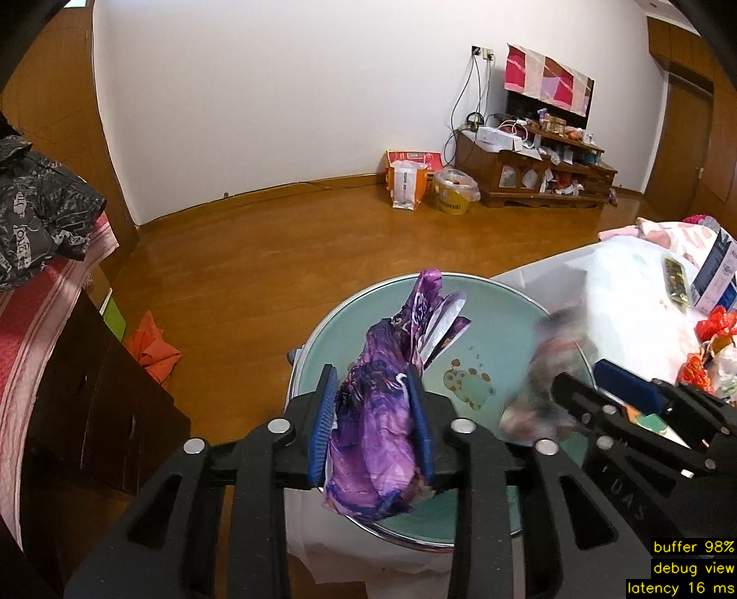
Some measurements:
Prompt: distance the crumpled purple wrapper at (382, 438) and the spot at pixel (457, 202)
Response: around 5.2 feet

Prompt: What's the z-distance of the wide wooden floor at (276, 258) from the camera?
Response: around 4.2 feet

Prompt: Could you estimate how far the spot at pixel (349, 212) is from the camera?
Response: around 5.2 feet

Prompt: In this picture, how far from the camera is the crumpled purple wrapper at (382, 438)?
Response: around 0.3 feet

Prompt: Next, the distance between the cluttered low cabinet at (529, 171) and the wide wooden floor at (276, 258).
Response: around 5.4 feet

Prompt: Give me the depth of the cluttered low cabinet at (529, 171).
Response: around 4.9 feet

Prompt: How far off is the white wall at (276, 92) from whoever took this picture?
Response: around 4.2 feet

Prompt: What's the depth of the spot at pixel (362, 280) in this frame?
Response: around 3.9 feet

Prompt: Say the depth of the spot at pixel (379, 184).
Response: around 6.0 feet

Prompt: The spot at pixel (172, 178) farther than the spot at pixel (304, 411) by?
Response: around 4.5 feet

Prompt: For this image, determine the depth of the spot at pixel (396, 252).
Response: around 4.3 feet

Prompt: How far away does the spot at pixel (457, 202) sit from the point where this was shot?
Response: around 4.8 feet

